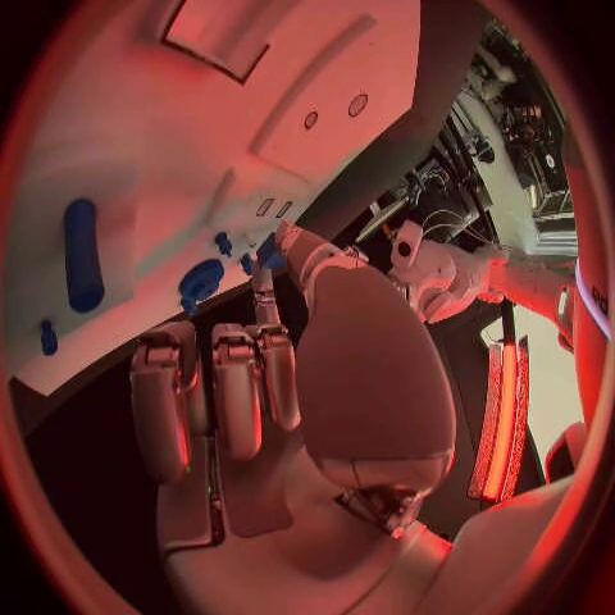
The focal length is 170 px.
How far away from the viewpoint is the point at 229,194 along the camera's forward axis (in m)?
0.12

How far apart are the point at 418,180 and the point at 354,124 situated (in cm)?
119.3

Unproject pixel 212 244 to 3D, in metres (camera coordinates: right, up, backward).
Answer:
(-0.098, 0.056, -0.168)

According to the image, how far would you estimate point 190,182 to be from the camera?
3.55 inches

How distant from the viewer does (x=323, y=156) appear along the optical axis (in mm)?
155

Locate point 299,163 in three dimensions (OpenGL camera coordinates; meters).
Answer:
(-0.003, 0.109, -0.141)

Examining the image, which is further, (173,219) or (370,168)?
(370,168)

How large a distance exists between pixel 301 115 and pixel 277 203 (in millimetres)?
93

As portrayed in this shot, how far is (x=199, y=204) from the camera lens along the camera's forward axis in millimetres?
112

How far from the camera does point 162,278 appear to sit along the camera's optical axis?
0.465 ft

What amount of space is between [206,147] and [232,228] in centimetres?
9.2

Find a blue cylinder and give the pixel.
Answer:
[81, 253]

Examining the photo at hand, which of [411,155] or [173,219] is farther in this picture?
[411,155]

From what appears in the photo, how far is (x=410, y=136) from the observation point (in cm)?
23.0

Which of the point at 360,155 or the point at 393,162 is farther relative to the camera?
the point at 393,162

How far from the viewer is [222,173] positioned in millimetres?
104

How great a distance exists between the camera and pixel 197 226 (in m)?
0.13

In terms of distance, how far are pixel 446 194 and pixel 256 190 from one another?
1.47m
